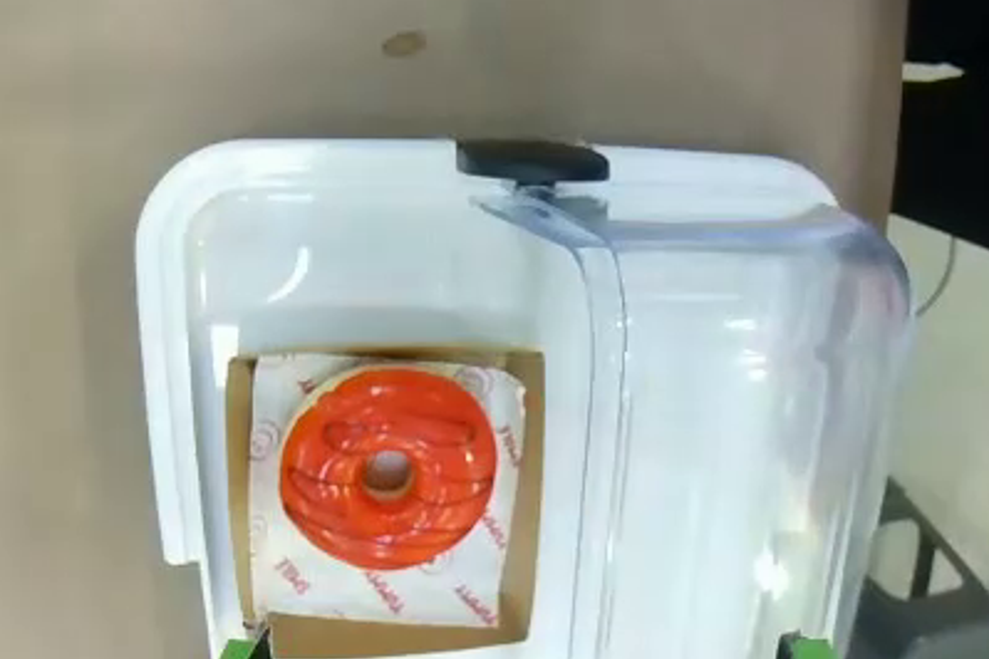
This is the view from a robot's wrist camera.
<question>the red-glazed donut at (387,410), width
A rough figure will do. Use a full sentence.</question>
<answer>To grasp the red-glazed donut at (387,410), the gripper must open about 88 mm.</answer>
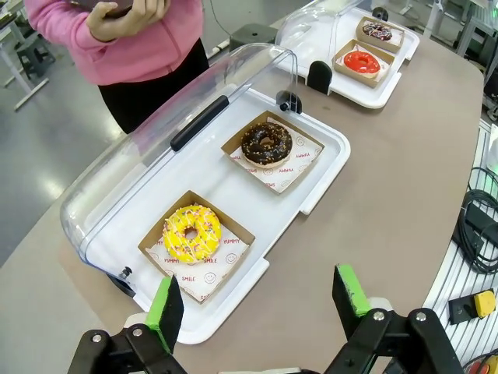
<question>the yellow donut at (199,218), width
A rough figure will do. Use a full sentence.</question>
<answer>To grasp the yellow donut at (199,218), the gripper must open about 91 mm.</answer>
